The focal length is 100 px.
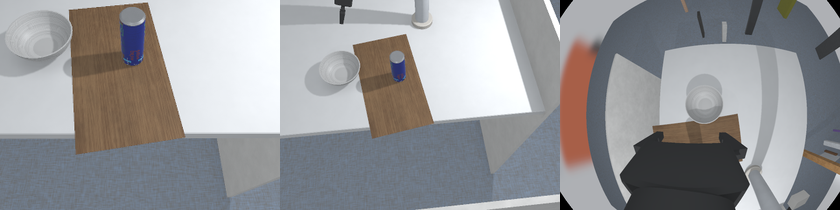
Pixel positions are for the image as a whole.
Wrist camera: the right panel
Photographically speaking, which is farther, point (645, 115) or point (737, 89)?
point (645, 115)

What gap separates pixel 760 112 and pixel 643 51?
7.320 feet

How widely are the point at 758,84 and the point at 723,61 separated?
0.647ft

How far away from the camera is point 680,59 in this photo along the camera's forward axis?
0.487 meters

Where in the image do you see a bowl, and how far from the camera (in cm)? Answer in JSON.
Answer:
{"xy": [704, 104], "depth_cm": 44.3}

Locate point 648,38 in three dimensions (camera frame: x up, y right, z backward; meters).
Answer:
(1.451, -1.108, -1.704)

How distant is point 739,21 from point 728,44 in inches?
66.79

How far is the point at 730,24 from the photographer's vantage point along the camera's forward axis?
141.4cm

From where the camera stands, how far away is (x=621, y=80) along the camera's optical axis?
52.0 centimetres

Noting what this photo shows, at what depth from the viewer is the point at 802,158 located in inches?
38.87

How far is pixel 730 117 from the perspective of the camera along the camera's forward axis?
424 millimetres

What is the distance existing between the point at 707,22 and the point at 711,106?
1893 mm

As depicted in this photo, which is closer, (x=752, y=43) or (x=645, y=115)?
(x=645, y=115)

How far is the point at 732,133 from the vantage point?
416 millimetres

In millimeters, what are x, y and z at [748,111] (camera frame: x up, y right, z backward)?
(-26, 209, -412)

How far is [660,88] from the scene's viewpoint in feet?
3.368

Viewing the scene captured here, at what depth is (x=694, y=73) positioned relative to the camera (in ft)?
1.532

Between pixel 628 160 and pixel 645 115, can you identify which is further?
pixel 645 115
